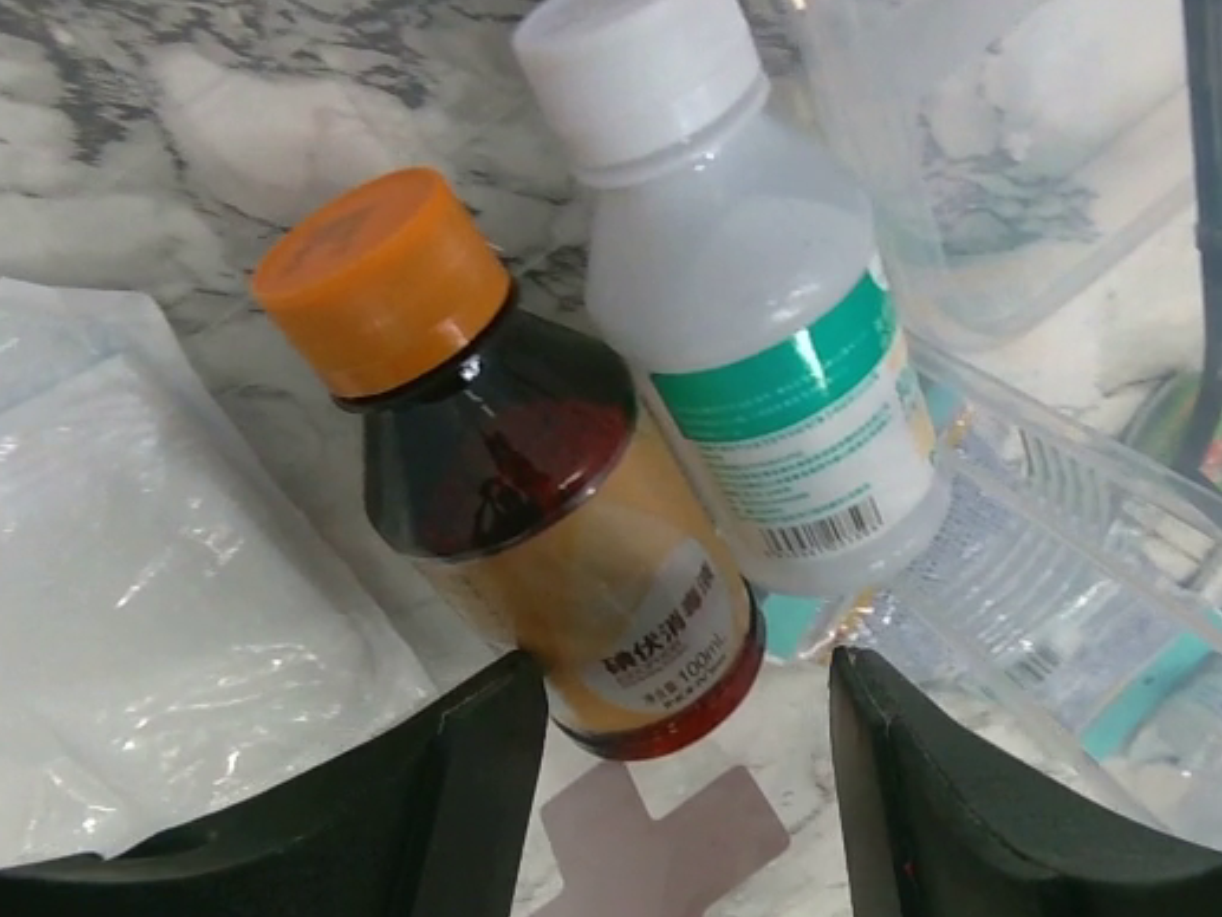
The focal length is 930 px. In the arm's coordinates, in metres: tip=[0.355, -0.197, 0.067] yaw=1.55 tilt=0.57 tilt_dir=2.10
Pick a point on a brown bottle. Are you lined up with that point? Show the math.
Brown bottle: pixel (518, 466)
Spot straight below the gripper: (673, 651)
Error right in the image ≈ -0.020 m
Error up in the image ≈ 0.038 m
Image right, in the arm's axes = (cos(yaw), sin(yaw)) = (cos(1.55), sin(1.55)) = (0.021, 1.000)
Image up, in the arm's axes = (-sin(yaw), cos(yaw)) = (-1.000, 0.021)
Move = error right · image right + error up · image up = -0.020 · (0.021, 1.000) + 0.038 · (-1.000, 0.021) = (-0.038, -0.019) m
Target = tip + move = (0.355, -0.197) + (-0.038, -0.019) = (0.317, -0.216) m
Length of the move = √((-0.038)² + (-0.019)²) = 0.042 m
Lined up (within 0.02 m)? 0.042 ≥ 0.02, so no
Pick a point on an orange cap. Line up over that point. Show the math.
Orange cap: pixel (386, 280)
Spot straight below the gripper: (673, 651)
Error right in the image ≈ -0.031 m
Error up in the image ≈ 0.063 m
Image right, in the arm's axes = (cos(yaw), sin(yaw)) = (cos(1.55), sin(1.55)) = (0.021, 1.000)
Image up, in the arm's axes = (-sin(yaw), cos(yaw)) = (-1.000, 0.021)
Move = error right · image right + error up · image up = -0.031 · (0.021, 1.000) + 0.063 · (-1.000, 0.021) = (-0.064, -0.030) m
Target = tip + move = (0.355, -0.197) + (-0.064, -0.030) = (0.291, -0.227) m
Length of the move = √((-0.064)² + (-0.030)²) = 0.071 m
Already lined up (within 0.02 m)? 0.071 ≥ 0.02, so no
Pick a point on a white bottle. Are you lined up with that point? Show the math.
White bottle: pixel (738, 289)
Spot straight below the gripper: (673, 651)
Error right in the image ≈ 0.012 m
Error up in the image ≈ 0.058 m
Image right, in the arm's axes = (cos(yaw), sin(yaw)) = (cos(1.55), sin(1.55)) = (0.021, 1.000)
Image up, in the arm's axes = (-sin(yaw), cos(yaw)) = (-1.000, 0.021)
Move = error right · image right + error up · image up = 0.012 · (0.021, 1.000) + 0.058 · (-1.000, 0.021) = (-0.058, 0.013) m
Target = tip + move = (0.355, -0.197) + (-0.058, 0.013) = (0.297, -0.184) m
Length of the move = √((-0.058)² + 0.013²) = 0.059 m
Lined up (within 0.02 m)? 0.059 ≥ 0.02, so no
